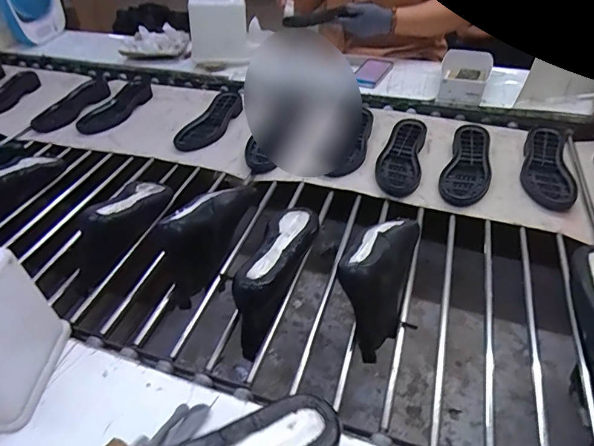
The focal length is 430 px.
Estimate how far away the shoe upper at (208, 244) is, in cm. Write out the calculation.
Edges: (242, 185), (181, 309)
True size ≈ 22.9 cm
Size in pixels = √((242 - 181)² + (309 - 185)²) = 138 px
Distance = focal length × true size / size in pixels = 430 × 22.9 / 138 = 71.4 cm
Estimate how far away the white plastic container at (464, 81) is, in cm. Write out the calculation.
Edges: (441, 69), (492, 69)
True size ≈ 12.8 cm
Size in pixels = 492 - 441 = 51 px
Distance = focal length × true size / size in pixels = 430 × 12.8 / 51 = 107.9 cm
